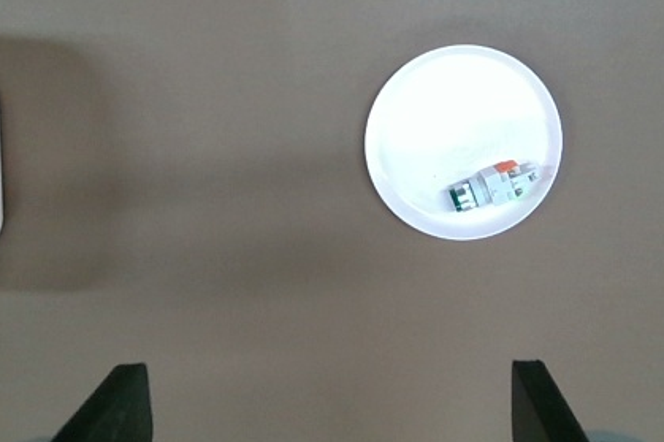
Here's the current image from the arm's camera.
How far should I advance the hand so its fingertips are level with the plate at column 465, row 110? Tell me briefly.
The plate at column 465, row 110: 43.3 centimeters.
How much up or down, in end-effector terms, separates the jaws' aim from the plate at column 465, row 110? Tell me briefly.
4.7 centimeters up relative to the gripper axis.
Tell me the sideways offset of the plate at column 465, row 110 relative to the end effector. Answer in a sentence.
That's 10.5 centimeters to the right.
